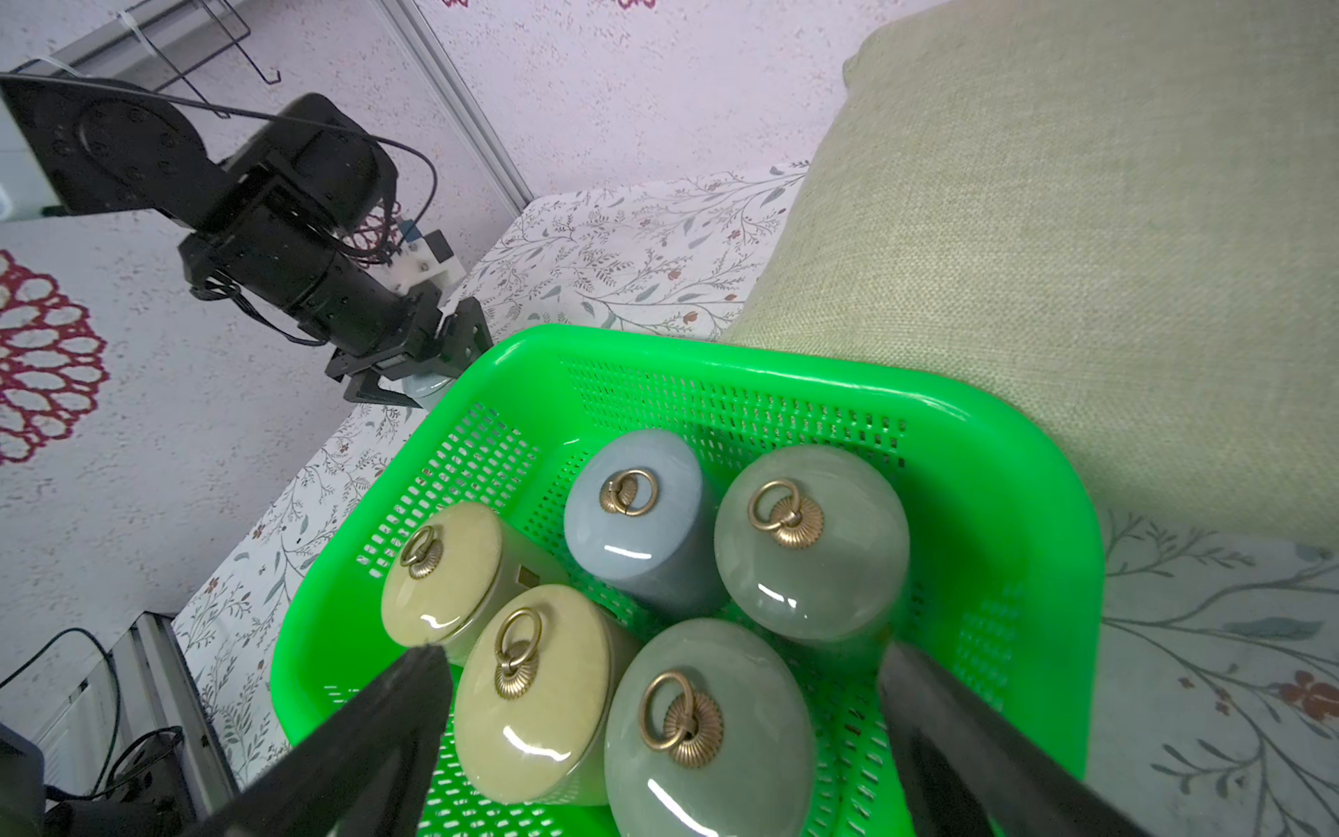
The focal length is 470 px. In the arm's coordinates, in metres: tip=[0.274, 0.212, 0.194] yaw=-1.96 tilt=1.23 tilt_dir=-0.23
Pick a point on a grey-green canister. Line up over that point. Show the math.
Grey-green canister: pixel (710, 732)
Going straight down, the gripper lands at: (776, 750)
Offset right in the picture ≈ -0.020 m
Offset up in the picture ≈ 0.005 m
Picture right, in the arm's axes = (cos(yaw), sin(yaw)) = (cos(-1.96), sin(-1.96)) = (-0.379, -0.925)
Picture up, in the arm's axes = (-sin(yaw), cos(yaw)) = (0.925, -0.379)
Move = offset right * picture right + offset up * picture up = -0.020 * (-0.379, -0.925) + 0.005 * (0.925, -0.379) = (0.012, 0.017) m
Goal = tip + move = (0.274, 0.212) + (0.012, 0.017) = (0.286, 0.229) m
Distance to move = sqrt(0.012^2 + 0.017^2) = 0.021 m
Already lined up (within 0.02 m)? 0.021 >= 0.02, so no
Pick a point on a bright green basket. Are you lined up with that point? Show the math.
Bright green basket: pixel (797, 362)
Going straight down, the gripper lands at: (776, 750)
Offset right in the picture ≈ 0.037 m
Offset up in the picture ≈ 0.151 m
Picture right, in the arm's axes = (cos(yaw), sin(yaw)) = (cos(-1.96), sin(-1.96)) = (-0.379, -0.925)
Picture up, in the arm's axes = (-sin(yaw), cos(yaw)) = (0.925, -0.379)
Move = offset right * picture right + offset up * picture up = 0.037 * (-0.379, -0.925) + 0.151 * (0.925, -0.379) = (0.126, -0.091) m
Goal = tip + move = (0.274, 0.212) + (0.126, -0.091) = (0.400, 0.121) m
Distance to move = sqrt(0.126^2 + (-0.091)^2) = 0.155 m
Lined up (within 0.02 m)? 0.155 >= 0.02, so no
